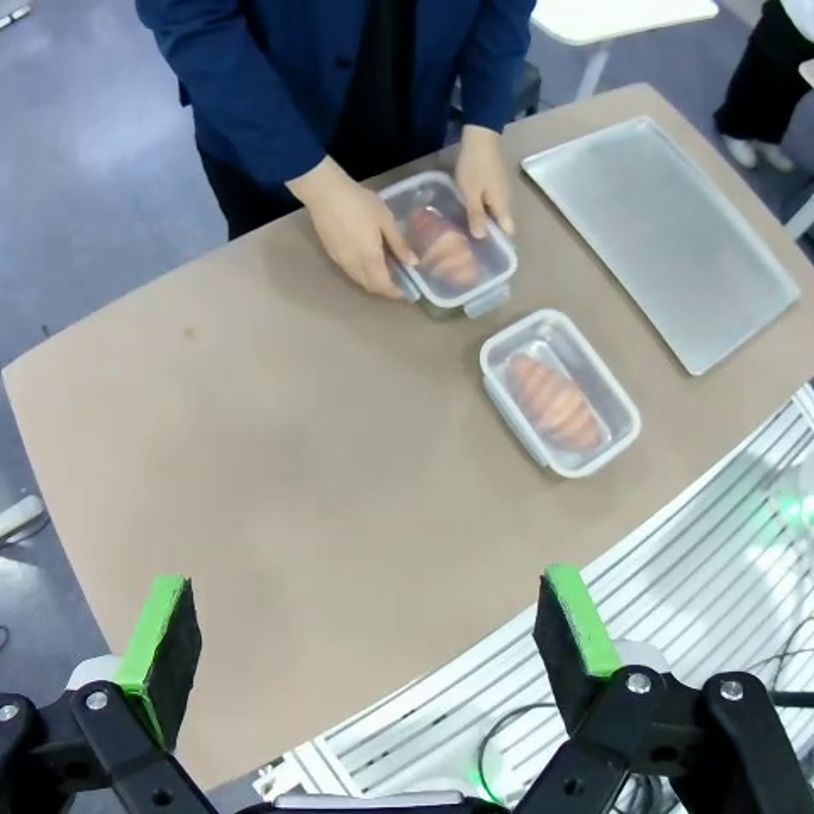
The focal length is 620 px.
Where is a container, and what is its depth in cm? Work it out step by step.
Pixel: (546, 338)
Endpoints: (507, 327), (607, 464)
Size in the image = √((607 − 507)² + (464 − 327)²) = 170 px
Physical size ≈ 19.8 cm
Distance from the camera = focal length × physical size ÷ size in the image = 620 × 19.8 ÷ 170 = 72.2 cm
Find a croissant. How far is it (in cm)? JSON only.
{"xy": [550, 399], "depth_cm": 72.3}
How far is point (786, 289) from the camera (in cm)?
81.7
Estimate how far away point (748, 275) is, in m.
0.823
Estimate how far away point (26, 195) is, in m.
1.922
